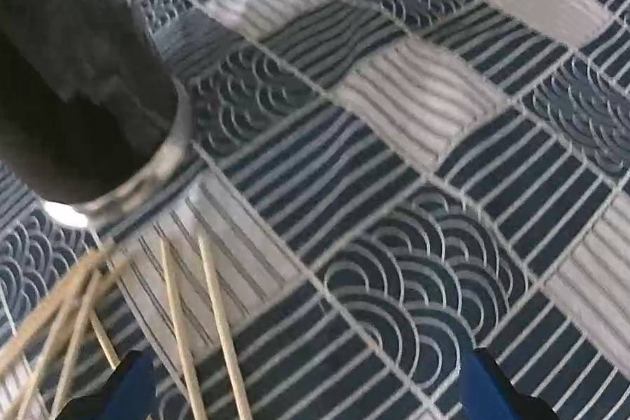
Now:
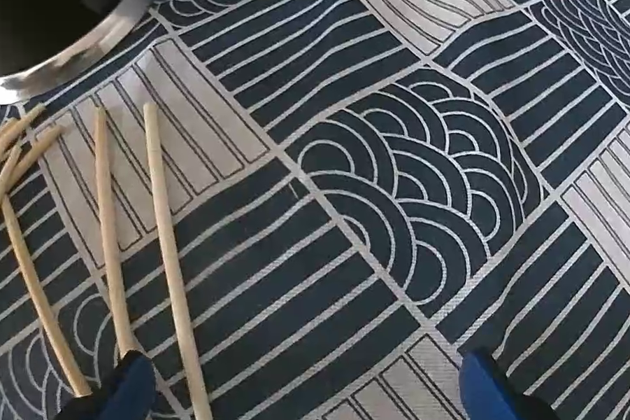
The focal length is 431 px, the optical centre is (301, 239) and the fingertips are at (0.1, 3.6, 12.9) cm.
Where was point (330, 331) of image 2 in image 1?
[353, 412]
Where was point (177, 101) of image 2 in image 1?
[225, 231]
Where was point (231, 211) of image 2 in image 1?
[274, 324]
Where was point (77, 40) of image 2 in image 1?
[134, 174]
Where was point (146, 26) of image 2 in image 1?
[191, 160]
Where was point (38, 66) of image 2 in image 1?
[103, 197]
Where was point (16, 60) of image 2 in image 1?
[83, 193]
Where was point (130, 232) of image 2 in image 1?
[199, 341]
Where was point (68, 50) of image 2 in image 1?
[128, 182]
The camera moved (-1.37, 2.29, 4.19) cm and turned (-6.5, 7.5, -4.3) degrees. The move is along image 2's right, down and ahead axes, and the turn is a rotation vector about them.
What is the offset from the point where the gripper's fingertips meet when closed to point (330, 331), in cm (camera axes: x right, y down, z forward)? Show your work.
Same point in image 1: (353, 412)
Lens distortion: small
Corrected for the turn = (353, 412) rotated by (6.5, -7.5, 4.3) degrees = (285, 358)
Shift in x = 285 − 330 = -45 px
Pixels from centre = 285 − 301 = -16 px
Depth = (focal length × move right − pixels from centre × move ahead) / shift = (431 × (-1.37) − (-16) × 4.19) / (-45) = (-590.47 − (-67.04)) / (-45) = -523.43 / (-45) = 11.6 cm
Right of the camera = (x − centre x) × depth / focal length = (330 − 301) × 11.6 / 431 = 0.8 cm
Down from the camera = (y − centre y) × depth / focal length = (331 − 239) × 11.6 / 431 = 2.5 cm
From the fingertips = (right, down, depth) − fingertips = (0.8, 2.5, 11.6) − (0.1, 3.6, 12.9) = (0.7, -1.1, -1.3) cm
If I closed now, would that point be between the fingertips? maybe
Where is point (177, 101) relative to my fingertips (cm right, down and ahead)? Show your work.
Same point in image 1: (225, 231)
Lens distortion: too large to triangulate
Estimated depth ≈ 15.2 cm
Right of the camera ≈ -4.7 cm
Down from the camera ≈ -5.2 cm
From the fingertips = (right, down, depth) − fingertips = (-4.7, -5.2, 15.2) − (0.1, 3.6, 12.9) = (-4.8, -8.8, 2.3) cm
If I closed now, would that point be between the fingertips? no
